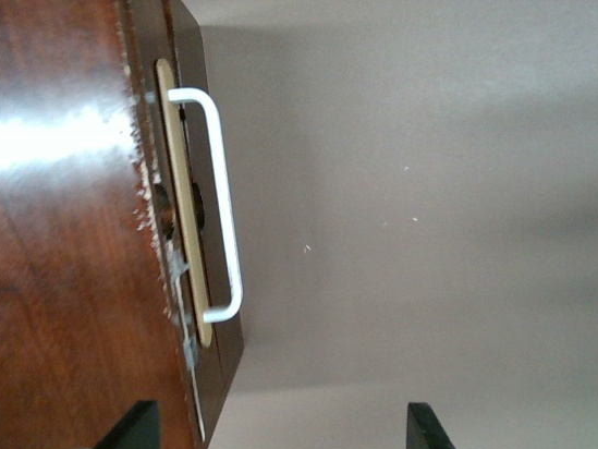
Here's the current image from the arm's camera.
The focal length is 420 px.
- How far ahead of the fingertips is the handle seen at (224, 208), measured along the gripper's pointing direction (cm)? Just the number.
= 14.8
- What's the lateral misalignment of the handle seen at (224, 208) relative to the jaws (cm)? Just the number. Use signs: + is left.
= 5.1
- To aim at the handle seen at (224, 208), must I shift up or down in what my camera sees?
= up
